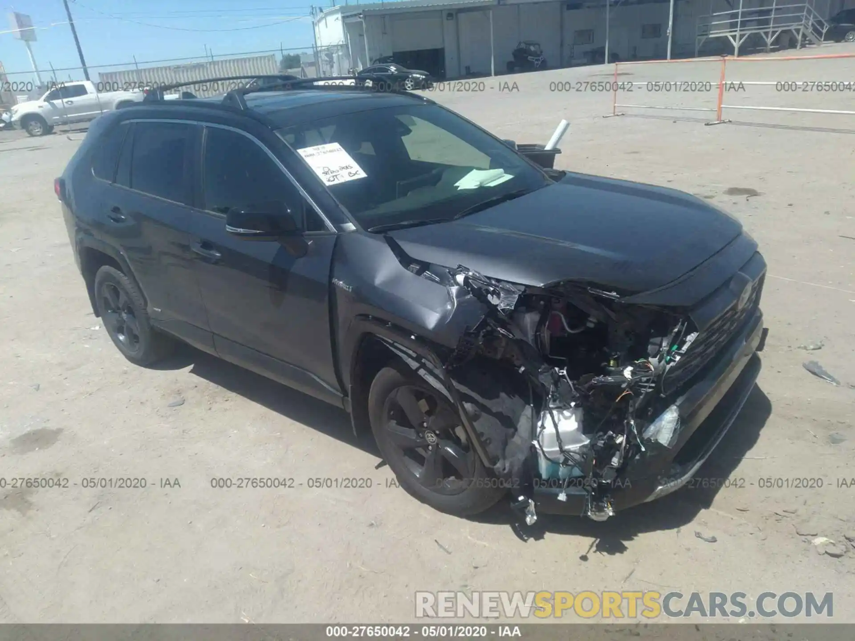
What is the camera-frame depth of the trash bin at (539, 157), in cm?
506.2
